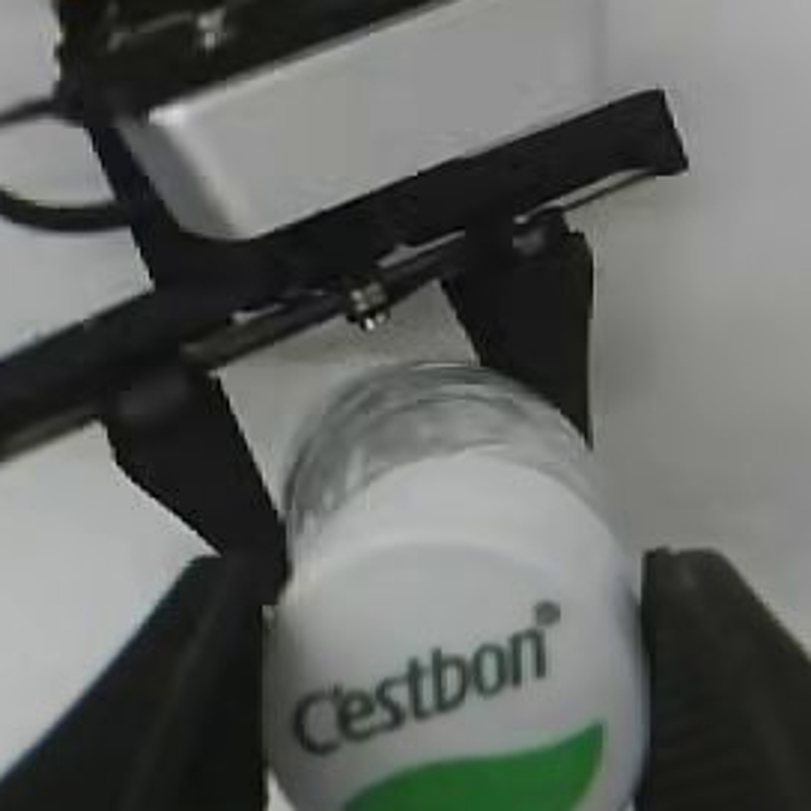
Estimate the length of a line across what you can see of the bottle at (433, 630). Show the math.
True span ≈ 2.7 cm
Endpoints: (275, 630), (636, 630)
Apparent span = 636 - 275 = 361 px
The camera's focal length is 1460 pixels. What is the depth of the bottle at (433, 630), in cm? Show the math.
Distance = focal length · true span / apparent span = 1460 · 2.7 / 361 = 10.9 cm
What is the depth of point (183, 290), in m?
0.273
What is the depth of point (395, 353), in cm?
36.9
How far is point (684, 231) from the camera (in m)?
0.381
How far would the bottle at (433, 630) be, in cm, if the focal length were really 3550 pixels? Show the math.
Distance = focal length · true span / apparent span = 3550 · 2.7 / 361 = 26.6 cm
